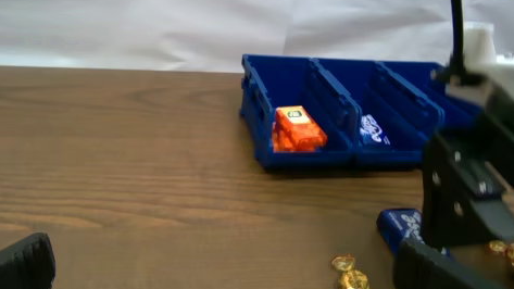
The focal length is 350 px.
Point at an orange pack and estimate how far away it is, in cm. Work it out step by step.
Location: (295, 123)
Endpoints: (278, 107), (313, 150)
Size in the image = √((313 - 278)² + (150 - 107)²) = 55 px
True size ≈ 6.7 cm
Depth = focal length × true size / size in the image = 350 × 6.7 / 55 = 42.6 cm
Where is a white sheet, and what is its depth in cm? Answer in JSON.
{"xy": [118, 0], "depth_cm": 53.7}
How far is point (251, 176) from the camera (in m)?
0.39
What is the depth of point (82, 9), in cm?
53.9
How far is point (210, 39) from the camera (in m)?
0.58
